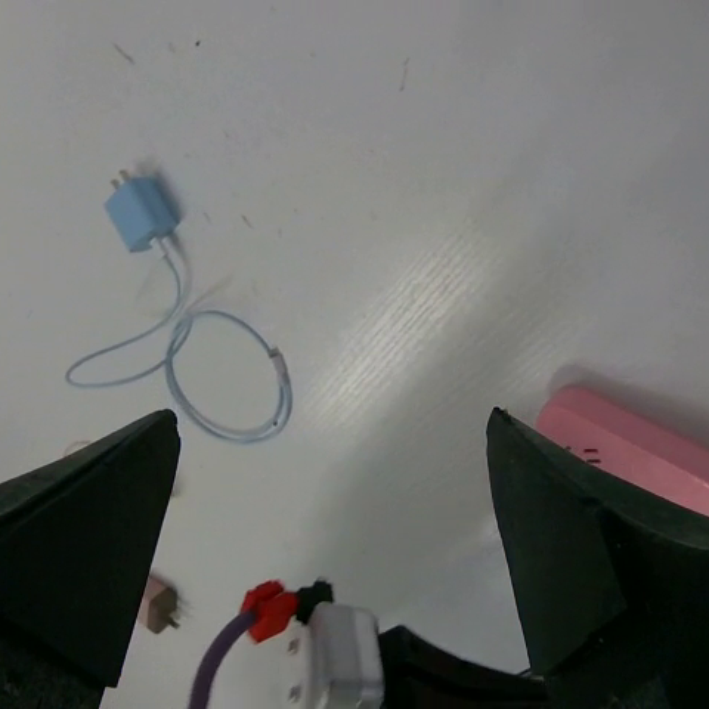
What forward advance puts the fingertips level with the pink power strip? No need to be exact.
Roughly 82 mm
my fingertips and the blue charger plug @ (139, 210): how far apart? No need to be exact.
Roughly 344 mm
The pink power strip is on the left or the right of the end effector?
Right
